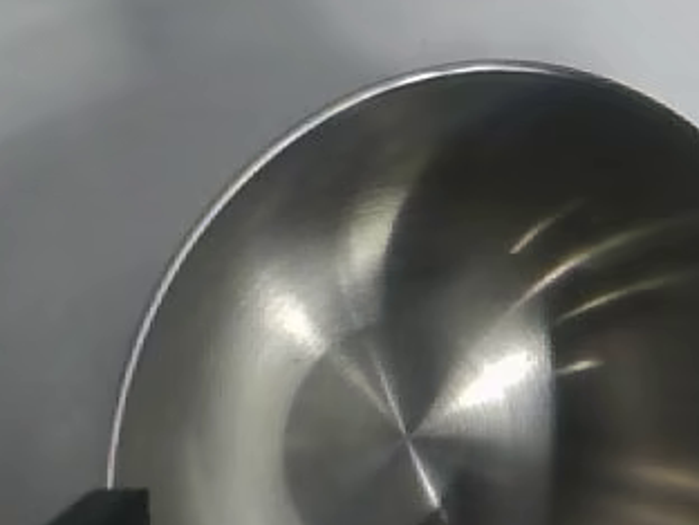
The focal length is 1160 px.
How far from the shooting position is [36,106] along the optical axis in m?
0.357

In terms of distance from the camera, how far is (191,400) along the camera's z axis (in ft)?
1.147

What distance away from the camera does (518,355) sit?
1.232 feet

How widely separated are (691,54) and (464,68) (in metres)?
0.160

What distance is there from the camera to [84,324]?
0.355m

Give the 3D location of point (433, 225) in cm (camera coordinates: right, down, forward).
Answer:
(2.7, -1.2, 36.8)

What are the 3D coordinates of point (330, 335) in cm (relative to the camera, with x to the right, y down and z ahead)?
(-0.6, 2.3, 37.2)

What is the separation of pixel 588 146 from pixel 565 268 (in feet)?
0.170

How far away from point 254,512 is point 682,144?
0.171m

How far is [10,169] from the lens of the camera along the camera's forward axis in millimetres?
353

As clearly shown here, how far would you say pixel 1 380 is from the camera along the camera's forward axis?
1.138 feet

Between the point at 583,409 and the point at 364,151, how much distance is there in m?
0.115

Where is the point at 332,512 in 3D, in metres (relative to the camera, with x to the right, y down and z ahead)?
(-0.005, 0.079, 0.368)

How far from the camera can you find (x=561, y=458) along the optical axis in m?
0.372

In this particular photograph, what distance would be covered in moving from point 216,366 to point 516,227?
0.103 metres

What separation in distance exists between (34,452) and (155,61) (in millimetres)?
123

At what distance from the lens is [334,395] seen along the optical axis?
1.223 feet

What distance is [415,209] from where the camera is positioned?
36.4 cm
